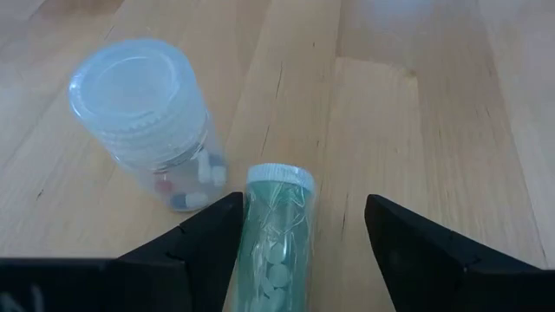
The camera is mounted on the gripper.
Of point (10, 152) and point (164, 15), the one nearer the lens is point (10, 152).
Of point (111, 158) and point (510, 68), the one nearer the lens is point (111, 158).
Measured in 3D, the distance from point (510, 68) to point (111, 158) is 20.1 centimeters.
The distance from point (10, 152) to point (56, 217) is 4.2 centimeters.
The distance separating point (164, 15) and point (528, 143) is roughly 19.9 centimeters.
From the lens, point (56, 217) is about 10.9 centimeters away.
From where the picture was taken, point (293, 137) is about 12.6 centimeters away.
